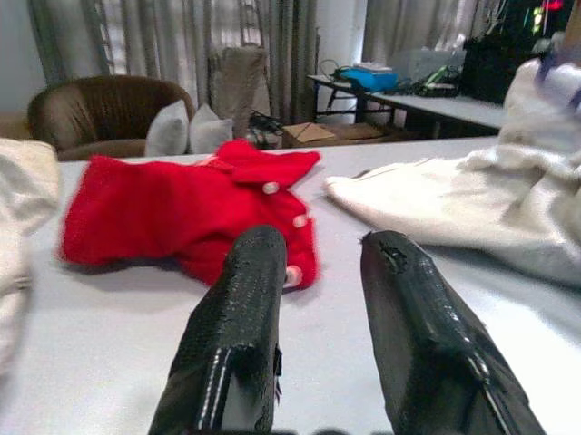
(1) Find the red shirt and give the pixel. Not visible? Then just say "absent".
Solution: (182, 213)
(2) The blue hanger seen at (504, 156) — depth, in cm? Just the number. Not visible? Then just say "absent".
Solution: absent
